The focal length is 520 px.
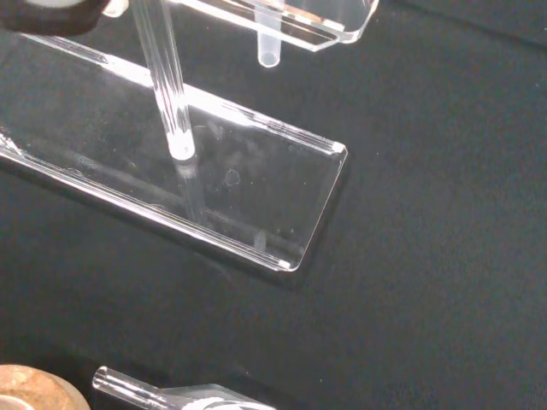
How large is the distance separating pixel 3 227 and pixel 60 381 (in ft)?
0.35

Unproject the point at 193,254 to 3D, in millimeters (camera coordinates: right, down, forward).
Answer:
(-50, 30, 313)

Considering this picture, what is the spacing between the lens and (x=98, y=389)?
0.27m

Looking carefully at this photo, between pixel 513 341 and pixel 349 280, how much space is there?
0.10m

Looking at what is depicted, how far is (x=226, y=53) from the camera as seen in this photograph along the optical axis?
0.38 meters

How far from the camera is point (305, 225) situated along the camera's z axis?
12.74 inches

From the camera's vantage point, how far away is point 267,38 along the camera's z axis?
0.718 ft

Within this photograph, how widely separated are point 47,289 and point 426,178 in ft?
0.80

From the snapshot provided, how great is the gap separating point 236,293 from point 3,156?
0.17 metres

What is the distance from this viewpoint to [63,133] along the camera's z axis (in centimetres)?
34.5

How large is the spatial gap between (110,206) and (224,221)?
7.1 cm

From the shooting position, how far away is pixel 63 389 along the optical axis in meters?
0.25

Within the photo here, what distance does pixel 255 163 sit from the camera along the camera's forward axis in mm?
341

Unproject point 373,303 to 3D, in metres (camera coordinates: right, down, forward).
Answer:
(0.057, 0.057, 0.305)

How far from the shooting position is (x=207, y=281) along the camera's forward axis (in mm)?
307

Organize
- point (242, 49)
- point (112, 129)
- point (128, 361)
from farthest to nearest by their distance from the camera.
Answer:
1. point (242, 49)
2. point (112, 129)
3. point (128, 361)

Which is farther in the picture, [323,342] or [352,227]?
[352,227]

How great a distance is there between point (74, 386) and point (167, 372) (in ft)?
0.16

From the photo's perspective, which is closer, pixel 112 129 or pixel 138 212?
pixel 138 212

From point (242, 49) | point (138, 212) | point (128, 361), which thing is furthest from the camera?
point (242, 49)

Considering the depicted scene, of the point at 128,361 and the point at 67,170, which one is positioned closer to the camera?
the point at 128,361

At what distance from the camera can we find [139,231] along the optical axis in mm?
318

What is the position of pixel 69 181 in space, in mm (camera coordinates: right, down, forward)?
(-130, -15, 331)
